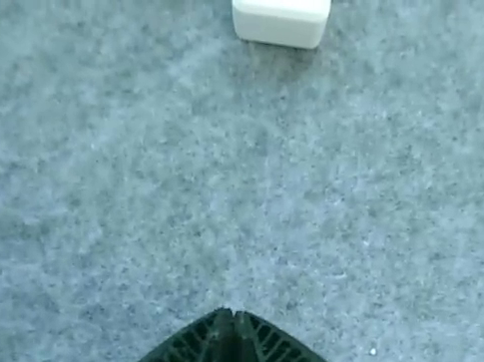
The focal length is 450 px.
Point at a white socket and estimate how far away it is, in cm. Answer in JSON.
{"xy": [280, 19], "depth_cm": 18.6}
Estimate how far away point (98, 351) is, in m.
0.188
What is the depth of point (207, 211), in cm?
19.6
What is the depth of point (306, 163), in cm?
19.9
